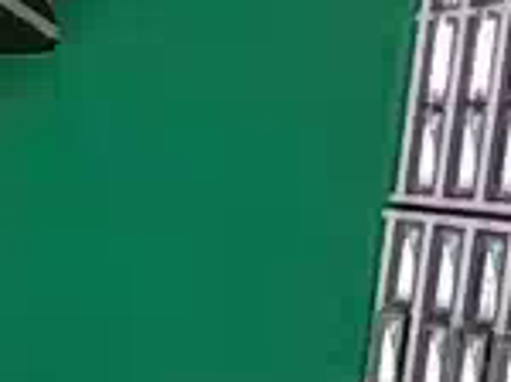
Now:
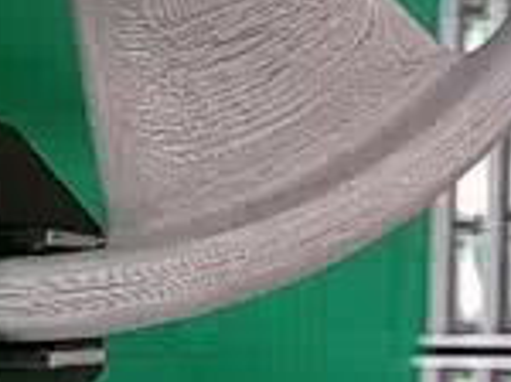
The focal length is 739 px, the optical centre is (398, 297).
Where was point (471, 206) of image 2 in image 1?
[438, 91]
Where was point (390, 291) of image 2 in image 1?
[363, 155]
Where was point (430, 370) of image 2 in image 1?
[392, 220]
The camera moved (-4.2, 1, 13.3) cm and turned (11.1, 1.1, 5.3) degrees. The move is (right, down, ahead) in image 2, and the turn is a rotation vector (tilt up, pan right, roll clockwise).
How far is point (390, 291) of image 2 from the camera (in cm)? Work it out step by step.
Same point in image 1: (363, 155)
Lens distortion: small
Corrected for the turn = (363, 155) rotated by (-11.1, -1.1, -5.3) degrees = (343, 304)
Shift in x = 343 − 390 = -47 px
Pixels from centre = 343 − 398 = -55 px
Depth = (focal length × move right − pixels from centre × move ahead) ÷ shift = (739 × (-4.2) − (-55) × 13.3) ÷ (-47) = (-3103.8 − (-731.5)) ÷ (-47) = -2372.3 ÷ (-47) = 50.5 cm
